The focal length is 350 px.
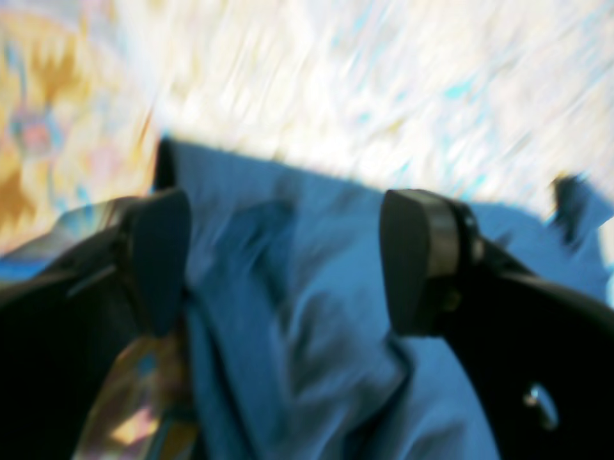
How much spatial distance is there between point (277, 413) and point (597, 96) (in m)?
0.612

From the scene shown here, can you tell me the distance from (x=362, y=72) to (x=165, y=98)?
0.394 ft

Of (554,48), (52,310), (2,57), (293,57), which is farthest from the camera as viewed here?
(554,48)

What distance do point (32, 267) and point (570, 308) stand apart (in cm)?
14.5

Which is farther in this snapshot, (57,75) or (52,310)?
(57,75)

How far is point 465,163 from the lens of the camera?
0.281 metres

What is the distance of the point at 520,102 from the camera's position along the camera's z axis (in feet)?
1.128

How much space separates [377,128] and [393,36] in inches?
2.46

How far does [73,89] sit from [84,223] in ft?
0.154

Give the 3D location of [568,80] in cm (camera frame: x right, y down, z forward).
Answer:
(31.4, -18.0, 42.6)

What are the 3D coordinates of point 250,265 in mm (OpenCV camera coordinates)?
(-26, 16, 158)

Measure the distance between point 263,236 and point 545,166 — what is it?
36.2cm

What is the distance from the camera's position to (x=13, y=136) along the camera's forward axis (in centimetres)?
10.9

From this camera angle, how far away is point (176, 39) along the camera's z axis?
14.0 centimetres

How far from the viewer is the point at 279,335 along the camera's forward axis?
164mm

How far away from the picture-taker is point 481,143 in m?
0.297

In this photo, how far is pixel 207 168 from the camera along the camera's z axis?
14.8 cm

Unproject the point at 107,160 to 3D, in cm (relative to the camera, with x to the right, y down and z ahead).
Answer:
(-7.3, -2.5, 12.5)

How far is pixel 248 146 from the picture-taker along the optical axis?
16.1 cm

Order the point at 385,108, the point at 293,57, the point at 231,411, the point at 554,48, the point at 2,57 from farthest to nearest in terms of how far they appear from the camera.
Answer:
the point at 554,48
the point at 385,108
the point at 293,57
the point at 231,411
the point at 2,57

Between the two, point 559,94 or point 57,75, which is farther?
point 559,94

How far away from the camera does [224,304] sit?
0.487ft

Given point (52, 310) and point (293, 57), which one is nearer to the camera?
point (52, 310)
